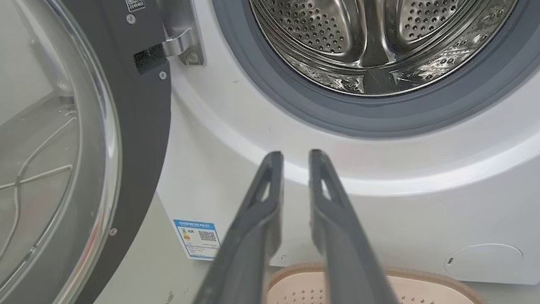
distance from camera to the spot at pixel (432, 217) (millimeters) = 422
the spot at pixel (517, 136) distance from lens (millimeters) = 339
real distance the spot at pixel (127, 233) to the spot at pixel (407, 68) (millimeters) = 611
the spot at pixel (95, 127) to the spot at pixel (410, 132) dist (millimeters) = 315
